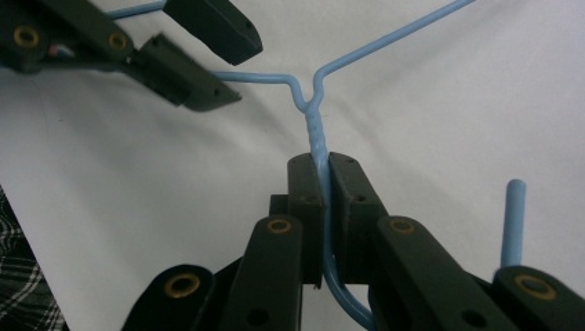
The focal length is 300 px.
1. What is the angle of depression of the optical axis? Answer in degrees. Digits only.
74
